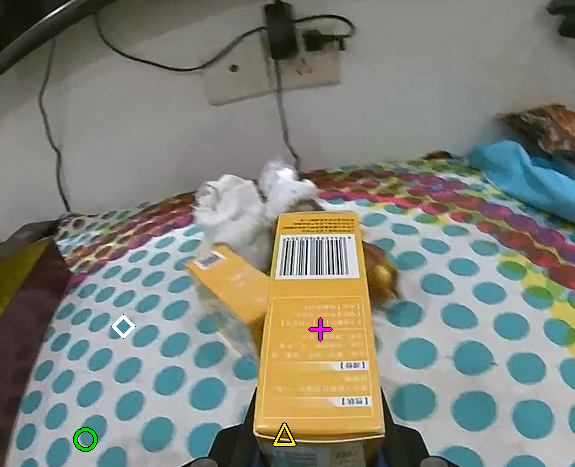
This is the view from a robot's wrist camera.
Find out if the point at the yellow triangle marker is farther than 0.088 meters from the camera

No.

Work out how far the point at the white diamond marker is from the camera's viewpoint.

0.275 meters.

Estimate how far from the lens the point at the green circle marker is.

0.178 meters.

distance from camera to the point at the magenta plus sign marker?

0.090 meters.

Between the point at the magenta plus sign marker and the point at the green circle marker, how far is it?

0.194 meters.

